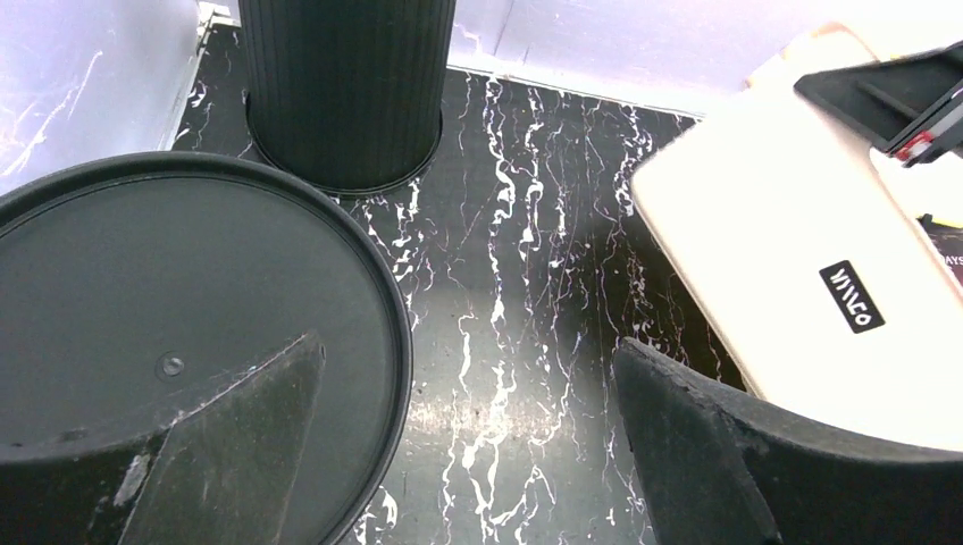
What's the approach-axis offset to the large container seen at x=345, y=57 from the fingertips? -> Approximately 32.1 cm
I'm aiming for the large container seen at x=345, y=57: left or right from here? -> Left
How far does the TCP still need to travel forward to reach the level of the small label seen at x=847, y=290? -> Approximately 14.6 cm
